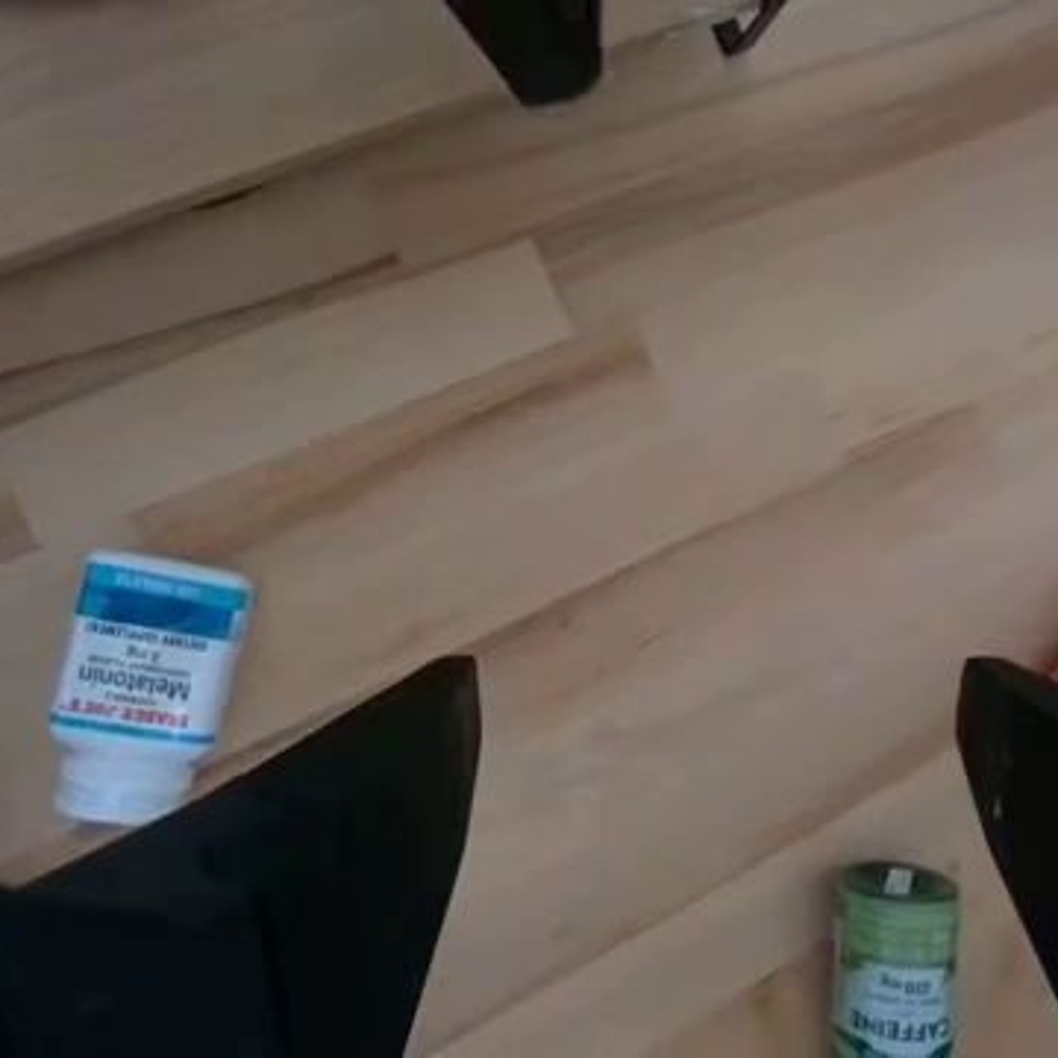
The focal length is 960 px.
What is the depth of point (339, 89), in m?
0.309
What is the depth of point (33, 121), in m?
0.283
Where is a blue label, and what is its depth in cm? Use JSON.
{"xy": [148, 683], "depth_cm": 29.9}
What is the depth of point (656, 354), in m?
0.388
